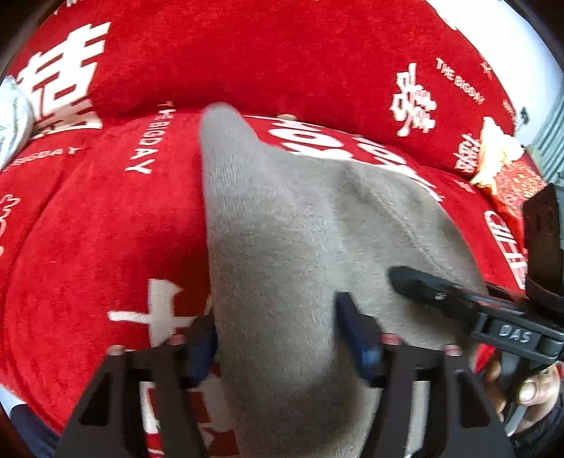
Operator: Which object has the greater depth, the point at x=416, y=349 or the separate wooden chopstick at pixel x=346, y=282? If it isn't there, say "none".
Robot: none
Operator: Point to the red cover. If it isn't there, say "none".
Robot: x=105, y=229
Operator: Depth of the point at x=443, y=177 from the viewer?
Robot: 517 millimeters.
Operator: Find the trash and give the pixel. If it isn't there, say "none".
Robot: none
